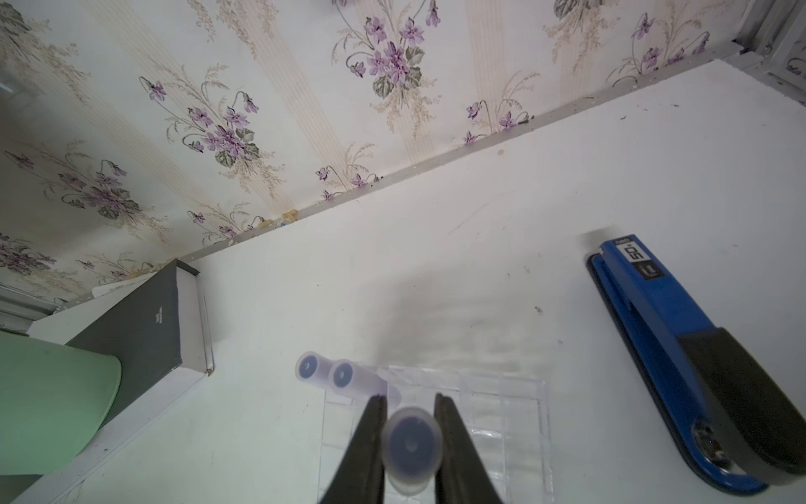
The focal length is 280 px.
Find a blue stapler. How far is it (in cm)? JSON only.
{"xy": [737, 427], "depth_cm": 14.0}
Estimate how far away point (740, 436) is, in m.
0.139
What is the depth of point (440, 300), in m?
0.284
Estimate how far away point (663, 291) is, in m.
0.189
